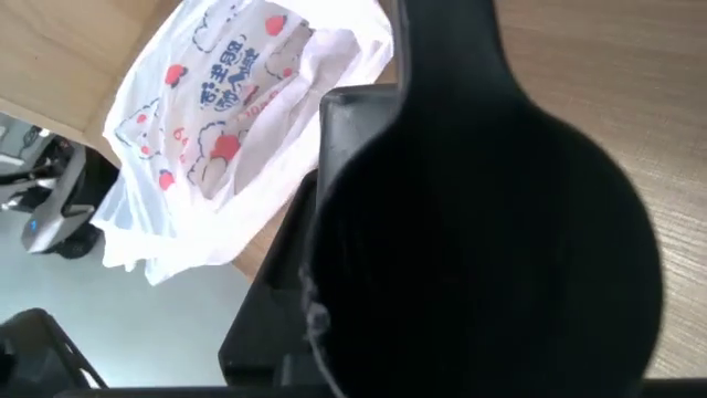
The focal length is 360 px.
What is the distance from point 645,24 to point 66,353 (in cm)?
75.6

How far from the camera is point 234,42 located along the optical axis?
1.409ft

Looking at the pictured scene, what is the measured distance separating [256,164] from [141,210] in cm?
14.4

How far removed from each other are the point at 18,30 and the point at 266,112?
0.455 meters

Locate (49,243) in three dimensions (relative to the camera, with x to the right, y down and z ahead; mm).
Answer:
(-1302, 197, 1538)

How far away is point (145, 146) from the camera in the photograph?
1.360ft

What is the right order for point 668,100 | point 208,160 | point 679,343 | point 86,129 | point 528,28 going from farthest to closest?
point 86,129, point 208,160, point 528,28, point 668,100, point 679,343

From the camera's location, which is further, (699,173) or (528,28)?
(528,28)

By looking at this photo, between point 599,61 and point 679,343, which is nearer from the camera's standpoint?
point 679,343

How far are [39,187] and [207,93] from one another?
168.0 centimetres

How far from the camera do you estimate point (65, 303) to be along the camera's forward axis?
1648mm

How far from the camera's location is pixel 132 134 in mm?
397

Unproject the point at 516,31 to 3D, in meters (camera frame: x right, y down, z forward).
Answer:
(0.176, -0.178, 0.382)

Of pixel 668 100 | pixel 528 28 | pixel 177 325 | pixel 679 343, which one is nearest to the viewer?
pixel 679 343

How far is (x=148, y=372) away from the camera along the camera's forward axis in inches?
51.69

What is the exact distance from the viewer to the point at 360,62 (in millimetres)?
408

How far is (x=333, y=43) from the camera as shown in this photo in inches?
17.35

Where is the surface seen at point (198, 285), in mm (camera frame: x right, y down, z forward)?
(-582, 333, 1363)

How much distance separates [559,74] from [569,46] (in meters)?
0.033

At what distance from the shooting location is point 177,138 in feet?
1.462

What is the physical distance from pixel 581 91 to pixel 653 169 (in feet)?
0.307

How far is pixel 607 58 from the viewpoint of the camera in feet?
1.103

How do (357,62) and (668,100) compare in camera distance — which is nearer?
(668,100)
